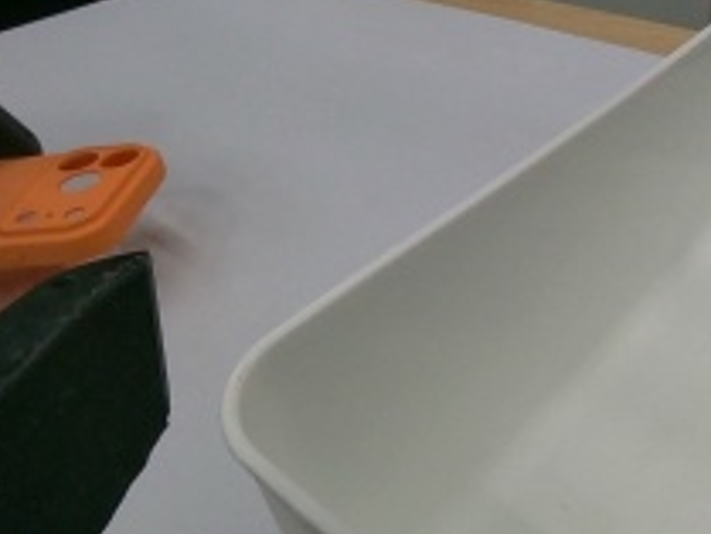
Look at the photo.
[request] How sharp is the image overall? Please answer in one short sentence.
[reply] The image is somewhat soft and lacks fine detail.
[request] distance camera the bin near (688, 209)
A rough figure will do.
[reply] Around 26 cm
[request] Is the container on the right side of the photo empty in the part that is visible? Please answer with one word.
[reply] Yes
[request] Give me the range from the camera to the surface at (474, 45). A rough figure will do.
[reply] Around 48 cm
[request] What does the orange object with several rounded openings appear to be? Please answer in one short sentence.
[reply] It appears to be a phone case with camera cutouts.
